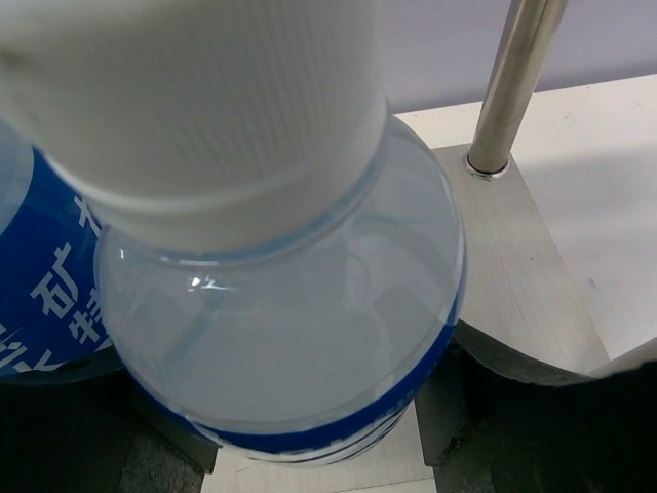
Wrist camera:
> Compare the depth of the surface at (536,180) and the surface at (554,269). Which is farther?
the surface at (536,180)
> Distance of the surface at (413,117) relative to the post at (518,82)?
187 mm
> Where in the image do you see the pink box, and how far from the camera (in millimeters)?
This image doesn't seem to have a pink box in it.
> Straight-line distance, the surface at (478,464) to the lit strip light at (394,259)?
I don't see any lit strip light in this image.
